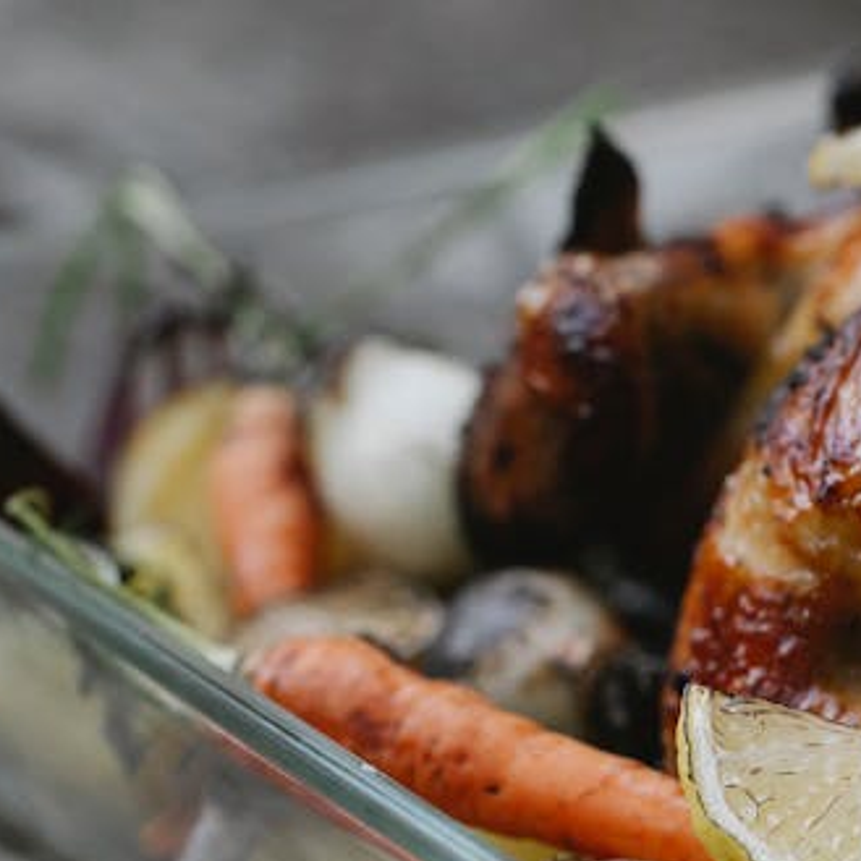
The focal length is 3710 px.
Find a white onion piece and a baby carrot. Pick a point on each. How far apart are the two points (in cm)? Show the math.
White onion piece: at (396, 456), depth: about 58.4 cm
Baby carrot: at (482, 757), depth: about 48.6 cm
Gap across the image: about 4.9 cm
Depth gap = 58.4 - 48.6 = 9.8 cm
Distance = sqrt(gap across the image^2 + depth gap^2) = sqrt(4.9^2 + 9.8^2) = 11.0 cm
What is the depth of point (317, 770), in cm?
43.1
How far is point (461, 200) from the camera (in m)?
0.68
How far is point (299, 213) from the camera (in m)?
0.67
